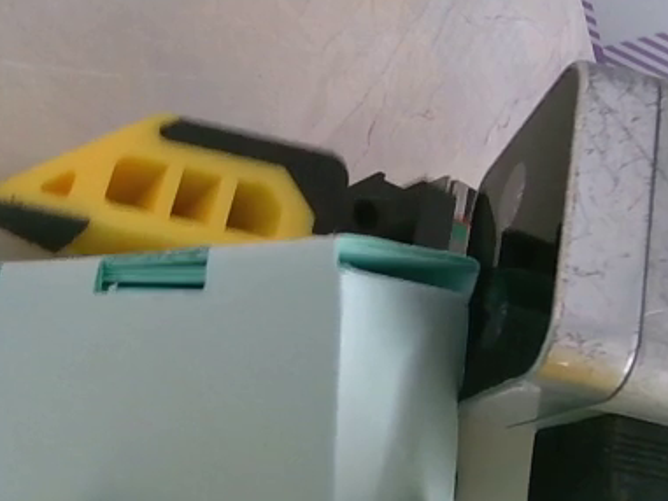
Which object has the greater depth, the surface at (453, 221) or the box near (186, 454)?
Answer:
The surface at (453, 221)
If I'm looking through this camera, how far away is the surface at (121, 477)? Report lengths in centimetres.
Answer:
Approx. 8.3 cm
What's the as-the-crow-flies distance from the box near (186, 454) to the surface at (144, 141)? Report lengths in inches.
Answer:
Approx. 2.9 in
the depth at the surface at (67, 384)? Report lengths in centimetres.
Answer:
Approx. 9.1 cm
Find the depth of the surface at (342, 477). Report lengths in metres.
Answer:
Approx. 0.069 m
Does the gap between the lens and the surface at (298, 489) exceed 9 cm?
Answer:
No
